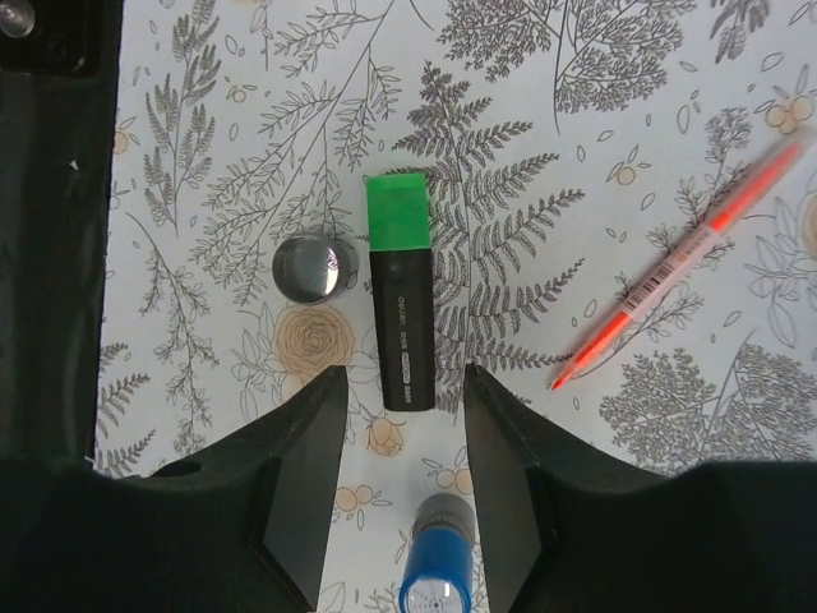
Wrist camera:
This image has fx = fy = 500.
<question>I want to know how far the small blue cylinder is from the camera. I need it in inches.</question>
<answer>7.9 inches</answer>
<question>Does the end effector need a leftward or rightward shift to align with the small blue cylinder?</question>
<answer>right</answer>
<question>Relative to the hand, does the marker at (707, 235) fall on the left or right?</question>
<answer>right</answer>
